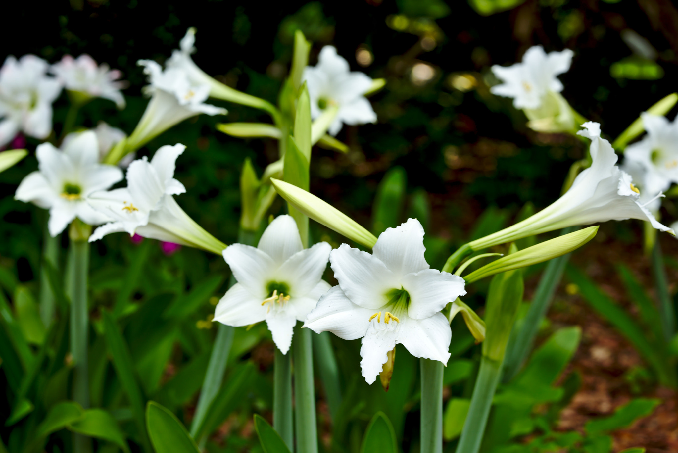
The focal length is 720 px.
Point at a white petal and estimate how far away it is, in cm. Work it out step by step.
Pixel: (363, 276)
Edges: (332, 250), (388, 298)
Span in the image = √((388 - 332)² + (298 - 250)²) = 74 px
Actual span ≈ 4.6 cm
Depth = focal length × actual span / span in the image = 720 × 4.6 / 74 = 44.8 cm
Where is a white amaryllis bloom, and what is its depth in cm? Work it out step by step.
Pixel: (584, 199)
Edges: (474, 249), (631, 178)
Span in the image = √((631 - 474)² + (249 - 178)²) = 172 px
Actual span ≈ 11.5 cm
Depth = focal length × actual span / span in the image = 720 × 11.5 / 172 = 48.1 cm
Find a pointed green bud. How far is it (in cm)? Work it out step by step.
Pixel: (534, 254)
Edges: (463, 278), (597, 231)
Span in the image = √((597 - 463)² + (278 - 231)²) = 142 px
Actual span ≈ 9.1 cm
Depth = focal length × actual span / span in the image = 720 × 9.1 / 142 = 46.1 cm
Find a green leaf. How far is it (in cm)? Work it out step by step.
Pixel: (623, 416)
Edges: (586, 431), (660, 400)
Span in the image = √((660 - 586)² + (431 - 400)²) = 80 px
Actual span ≈ 8.2 cm
Depth = focal length × actual span / span in the image = 720 × 8.2 / 80 = 73.8 cm
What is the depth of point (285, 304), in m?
0.498
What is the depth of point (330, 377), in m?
0.741
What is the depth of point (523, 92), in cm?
74.4
